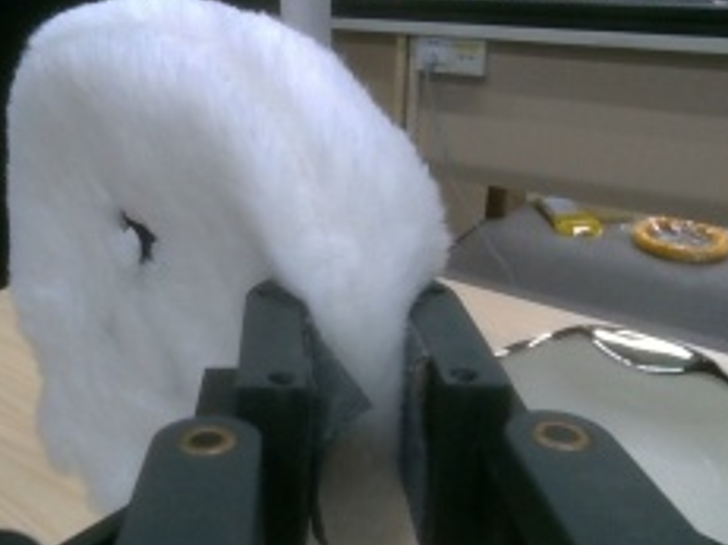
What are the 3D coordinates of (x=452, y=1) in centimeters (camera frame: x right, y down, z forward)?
(17.6, -55.5, 143.9)

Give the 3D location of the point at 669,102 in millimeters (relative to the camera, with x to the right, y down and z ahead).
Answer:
(579, -326, 1391)

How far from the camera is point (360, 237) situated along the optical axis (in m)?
0.10

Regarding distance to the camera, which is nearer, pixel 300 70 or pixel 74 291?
pixel 300 70

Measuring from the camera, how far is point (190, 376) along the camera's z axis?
13.2cm

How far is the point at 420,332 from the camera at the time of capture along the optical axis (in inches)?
3.50

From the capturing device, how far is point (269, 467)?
0.243 feet

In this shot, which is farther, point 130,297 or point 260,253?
point 130,297

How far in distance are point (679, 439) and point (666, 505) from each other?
17.5cm

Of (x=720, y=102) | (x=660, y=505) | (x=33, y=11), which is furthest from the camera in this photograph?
(x=720, y=102)

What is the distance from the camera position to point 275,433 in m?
0.07

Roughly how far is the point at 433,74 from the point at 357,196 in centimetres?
157.3

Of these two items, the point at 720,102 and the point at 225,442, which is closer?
the point at 225,442

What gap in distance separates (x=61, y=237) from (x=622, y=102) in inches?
56.69

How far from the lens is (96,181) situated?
132mm

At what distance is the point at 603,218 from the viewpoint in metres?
2.20

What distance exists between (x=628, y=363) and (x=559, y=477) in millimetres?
182

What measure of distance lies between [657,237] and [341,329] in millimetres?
2122

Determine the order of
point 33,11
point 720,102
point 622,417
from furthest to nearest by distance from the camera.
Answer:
1. point 720,102
2. point 33,11
3. point 622,417

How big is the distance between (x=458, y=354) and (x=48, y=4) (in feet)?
4.53

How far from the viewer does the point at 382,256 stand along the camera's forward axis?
9.5 cm

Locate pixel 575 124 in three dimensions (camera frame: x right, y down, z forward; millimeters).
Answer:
(434, -308, 1493)

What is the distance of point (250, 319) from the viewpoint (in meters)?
0.09
